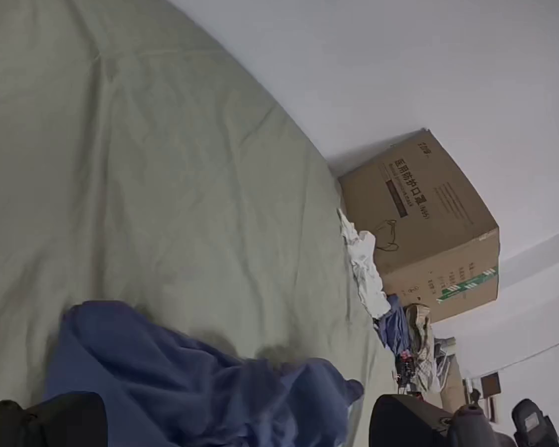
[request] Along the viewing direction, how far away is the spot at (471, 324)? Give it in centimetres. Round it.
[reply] 220 centimeters.
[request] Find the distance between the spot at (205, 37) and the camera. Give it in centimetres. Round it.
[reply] 79 centimeters.
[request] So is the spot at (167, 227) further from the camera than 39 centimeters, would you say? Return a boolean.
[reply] False
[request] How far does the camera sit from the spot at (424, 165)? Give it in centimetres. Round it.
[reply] 105 centimeters.
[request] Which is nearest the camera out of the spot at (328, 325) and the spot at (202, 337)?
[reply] The spot at (202, 337).
